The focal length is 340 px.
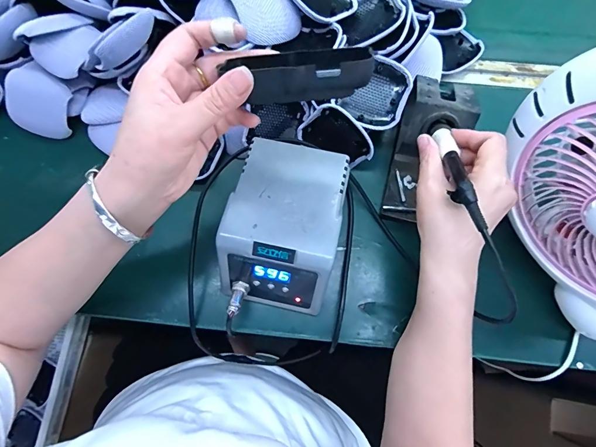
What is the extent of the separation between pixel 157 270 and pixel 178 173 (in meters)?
0.192

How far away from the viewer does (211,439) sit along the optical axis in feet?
0.904

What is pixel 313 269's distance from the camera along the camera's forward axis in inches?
12.41

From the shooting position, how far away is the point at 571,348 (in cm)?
37.0

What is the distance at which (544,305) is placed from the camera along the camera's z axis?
0.398 metres

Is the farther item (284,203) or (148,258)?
(148,258)

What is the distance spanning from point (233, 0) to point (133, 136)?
0.217 metres

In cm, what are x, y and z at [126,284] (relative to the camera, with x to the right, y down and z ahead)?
(-19.8, 7.1, 38.8)

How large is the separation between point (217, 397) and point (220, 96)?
34.0 centimetres

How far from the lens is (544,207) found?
34.1cm

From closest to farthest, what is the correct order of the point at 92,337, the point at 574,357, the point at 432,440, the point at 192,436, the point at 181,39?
1. the point at 181,39
2. the point at 192,436
3. the point at 432,440
4. the point at 574,357
5. the point at 92,337

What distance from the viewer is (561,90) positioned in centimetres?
28.3

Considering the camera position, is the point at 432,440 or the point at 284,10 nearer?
the point at 432,440

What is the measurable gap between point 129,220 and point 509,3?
2.016 ft

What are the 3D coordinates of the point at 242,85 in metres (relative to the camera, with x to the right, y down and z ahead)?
(-0.036, -0.090, 0.219)

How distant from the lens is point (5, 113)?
0.434 metres

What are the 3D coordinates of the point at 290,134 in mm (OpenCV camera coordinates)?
(-9, -104, 392)

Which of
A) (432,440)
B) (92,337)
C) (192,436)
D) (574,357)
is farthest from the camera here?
(92,337)

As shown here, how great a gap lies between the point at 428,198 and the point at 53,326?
370mm

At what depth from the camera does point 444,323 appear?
1.010 ft

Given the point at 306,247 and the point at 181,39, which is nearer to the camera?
the point at 181,39

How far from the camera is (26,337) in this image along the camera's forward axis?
30.2 centimetres

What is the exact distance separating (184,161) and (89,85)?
0.951 ft
